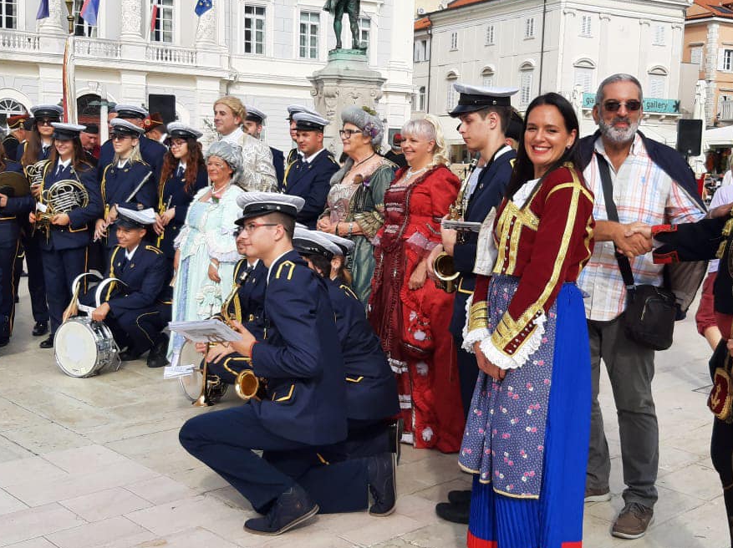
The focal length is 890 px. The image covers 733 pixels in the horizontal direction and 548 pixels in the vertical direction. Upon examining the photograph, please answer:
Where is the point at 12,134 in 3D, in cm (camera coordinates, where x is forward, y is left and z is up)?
(1260, 488, 194)

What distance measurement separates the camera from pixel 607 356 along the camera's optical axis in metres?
4.37

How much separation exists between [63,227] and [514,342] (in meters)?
5.96

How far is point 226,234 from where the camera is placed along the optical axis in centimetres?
669

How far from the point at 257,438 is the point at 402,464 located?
1364mm

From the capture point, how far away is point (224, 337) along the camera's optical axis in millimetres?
4109

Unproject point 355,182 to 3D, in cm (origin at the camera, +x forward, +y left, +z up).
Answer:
(628, 7, 64)

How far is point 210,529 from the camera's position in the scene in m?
4.40

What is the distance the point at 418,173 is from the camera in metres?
5.47

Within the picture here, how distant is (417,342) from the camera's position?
5455mm

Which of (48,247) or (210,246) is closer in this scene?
(210,246)

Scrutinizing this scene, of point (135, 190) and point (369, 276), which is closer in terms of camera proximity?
point (369, 276)

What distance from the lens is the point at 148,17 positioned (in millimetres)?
36532

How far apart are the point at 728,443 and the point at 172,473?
3.09 metres

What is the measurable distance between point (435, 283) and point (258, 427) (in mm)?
1573

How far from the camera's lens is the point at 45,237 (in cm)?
837

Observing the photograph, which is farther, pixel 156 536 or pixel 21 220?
pixel 21 220

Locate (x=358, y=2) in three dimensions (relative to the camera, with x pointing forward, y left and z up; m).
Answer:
(20.40, 0.19, 6.22)

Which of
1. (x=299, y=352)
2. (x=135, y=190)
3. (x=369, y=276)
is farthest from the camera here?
(x=135, y=190)

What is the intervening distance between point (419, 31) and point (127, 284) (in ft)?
172

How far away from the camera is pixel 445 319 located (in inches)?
212

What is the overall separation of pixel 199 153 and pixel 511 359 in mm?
5305

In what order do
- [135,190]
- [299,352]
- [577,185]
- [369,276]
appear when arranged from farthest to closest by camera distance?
[135,190] → [369,276] → [299,352] → [577,185]
